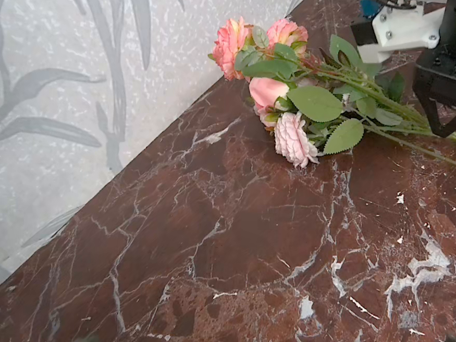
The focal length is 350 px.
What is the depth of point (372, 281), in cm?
35.2
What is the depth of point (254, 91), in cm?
46.9
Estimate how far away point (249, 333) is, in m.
0.349
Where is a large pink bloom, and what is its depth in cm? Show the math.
Pixel: (293, 144)
Edges: (281, 116), (304, 167)
Apparent size = √((304 - 281)² + (167 - 116)²) = 56 px
Real size ≈ 6.9 cm
Depth = focal length · real size / apparent size = 350 · 6.9 / 56 = 43.1 cm
